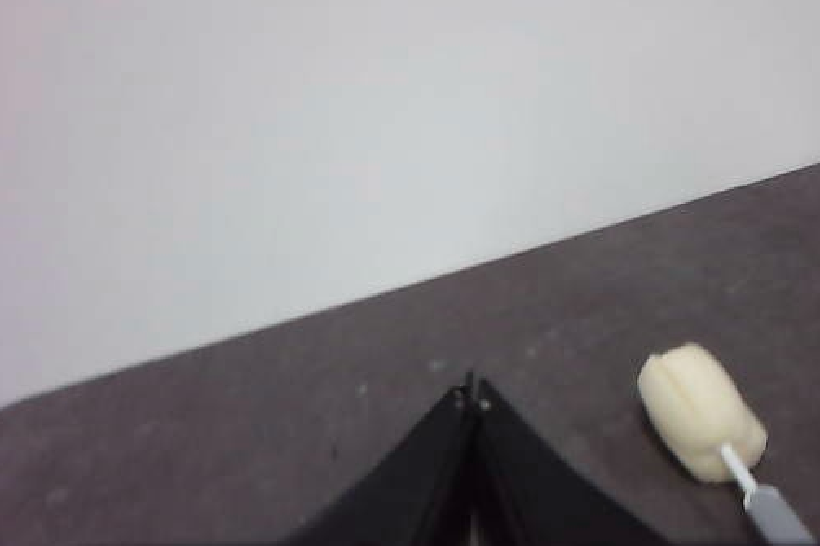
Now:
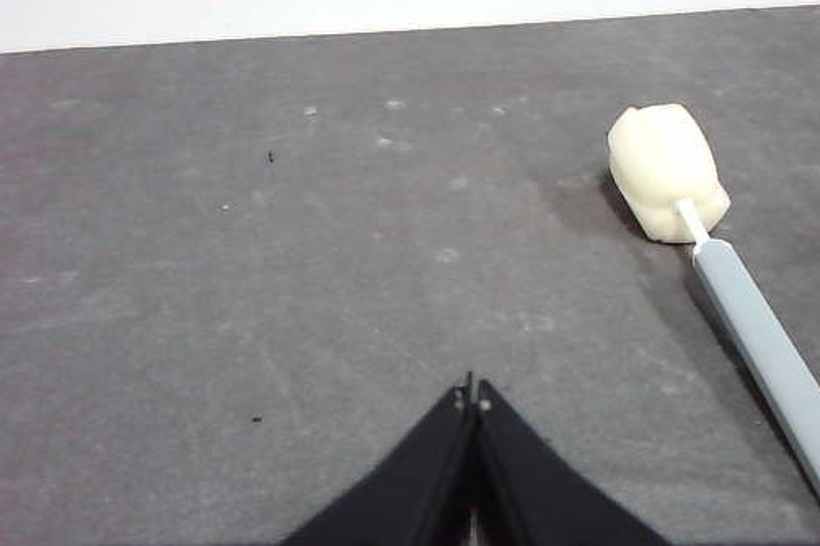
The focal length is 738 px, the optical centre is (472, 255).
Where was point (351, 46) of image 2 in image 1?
[387, 306]
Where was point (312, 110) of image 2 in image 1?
[363, 388]
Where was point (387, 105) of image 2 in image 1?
[430, 368]
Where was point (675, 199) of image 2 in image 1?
[715, 445]
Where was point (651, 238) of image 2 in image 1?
[702, 482]
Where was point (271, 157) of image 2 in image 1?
[335, 452]
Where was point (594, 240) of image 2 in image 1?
[649, 493]
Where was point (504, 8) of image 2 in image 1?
[517, 239]
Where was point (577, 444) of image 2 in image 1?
out of view
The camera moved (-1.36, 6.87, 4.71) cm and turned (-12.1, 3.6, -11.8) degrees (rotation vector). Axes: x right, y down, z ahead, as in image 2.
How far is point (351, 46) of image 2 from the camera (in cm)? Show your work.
Match in image 1: (387, 306)
Lens distortion: small
With the camera's turn undone = (387, 306) rotated by (12.1, -3.6, 11.8) degrees = (346, 126)
Parallax in y = 126 - 46 = 80 px
Pixels from centre = 126 - 255 = -129 px
Depth = (focal length * move down - pixels from centre * move ahead) / parallax = (738 * 6.87 - (-129) * 4.71) / 80 = (5070.06 - (-607.59)) / 80 = 5677.65 / 80 = 71.0 cm
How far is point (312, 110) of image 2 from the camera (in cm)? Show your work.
Match in image 1: (363, 388)
Lens distortion: small
With the camera's turn undone = (363, 388) rotated by (12.1, -3.6, 11.8) degrees = (308, 203)
Parallax in y = 203 - 110 = 93 px
Pixels from centre = 203 - 255 = -52 px
Depth = (focal length * move down - pixels from centre * move ahead) / parallax = (738 * 6.87 - (-52) * 4.71) / 93 = (5070.06 - (-244.92)) / 93 = 5314.98 / 93 = 57.2 cm
